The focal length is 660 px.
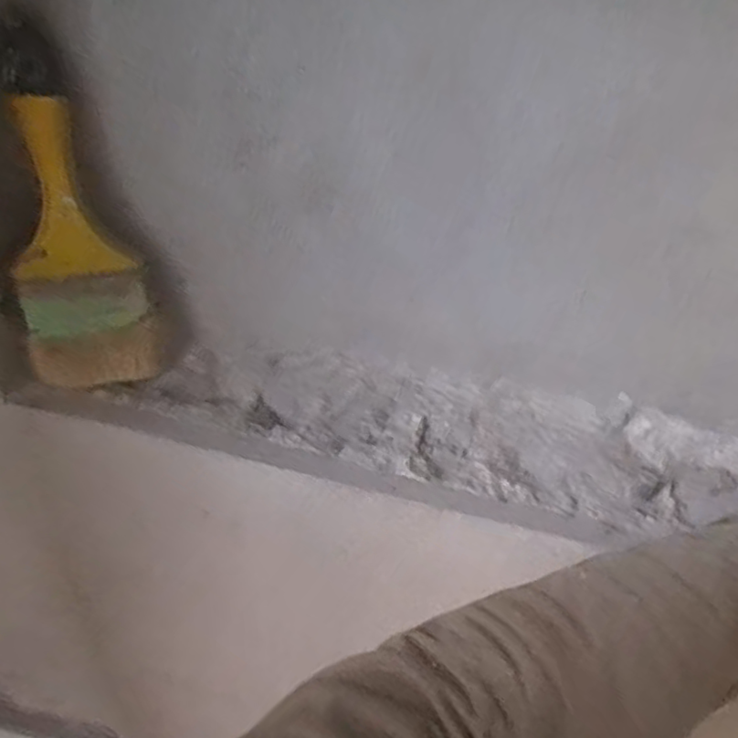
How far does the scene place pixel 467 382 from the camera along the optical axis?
0.45m

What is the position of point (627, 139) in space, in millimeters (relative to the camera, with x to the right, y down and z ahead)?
(126, -112, 322)

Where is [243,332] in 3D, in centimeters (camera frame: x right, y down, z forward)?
(-8.5, -2.5, 44.4)

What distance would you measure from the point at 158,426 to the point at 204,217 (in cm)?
13.7

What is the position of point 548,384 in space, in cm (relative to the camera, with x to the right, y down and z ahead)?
(11.9, 1.1, 43.6)

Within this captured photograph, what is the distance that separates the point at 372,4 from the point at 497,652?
29.6 centimetres

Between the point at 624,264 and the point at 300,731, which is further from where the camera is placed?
the point at 624,264

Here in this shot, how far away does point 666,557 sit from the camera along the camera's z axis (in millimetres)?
290

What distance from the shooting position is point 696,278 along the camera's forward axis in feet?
1.19

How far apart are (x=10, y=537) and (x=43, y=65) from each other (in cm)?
39.2

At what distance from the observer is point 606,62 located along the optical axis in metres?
0.30

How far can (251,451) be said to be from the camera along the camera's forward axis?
41.4 cm

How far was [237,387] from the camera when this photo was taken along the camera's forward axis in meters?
0.46

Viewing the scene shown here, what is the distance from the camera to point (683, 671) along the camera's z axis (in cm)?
26.8

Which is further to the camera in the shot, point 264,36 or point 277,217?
point 277,217

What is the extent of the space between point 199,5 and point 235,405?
239mm

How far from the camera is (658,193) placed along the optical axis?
33.3cm

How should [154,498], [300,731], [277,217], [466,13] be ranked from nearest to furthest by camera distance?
[300,731], [466,13], [277,217], [154,498]

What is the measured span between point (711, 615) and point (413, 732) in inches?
5.19

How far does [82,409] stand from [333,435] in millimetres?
164

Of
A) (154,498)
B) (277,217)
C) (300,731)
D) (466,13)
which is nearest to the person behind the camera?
(300,731)

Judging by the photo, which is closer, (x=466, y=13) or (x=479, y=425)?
(x=466, y=13)

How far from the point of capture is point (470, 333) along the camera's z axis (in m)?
0.43
